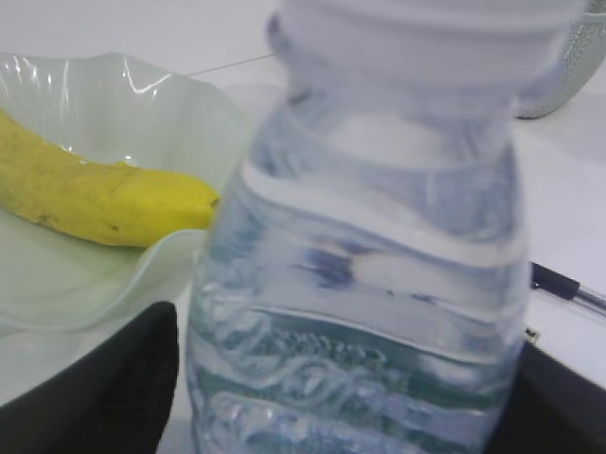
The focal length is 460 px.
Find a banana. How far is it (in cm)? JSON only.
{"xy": [120, 203], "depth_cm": 21.2}
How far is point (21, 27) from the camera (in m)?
0.480
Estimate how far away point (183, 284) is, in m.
0.230
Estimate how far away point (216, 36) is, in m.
0.507
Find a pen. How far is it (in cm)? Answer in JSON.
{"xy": [550, 281], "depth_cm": 24.6}
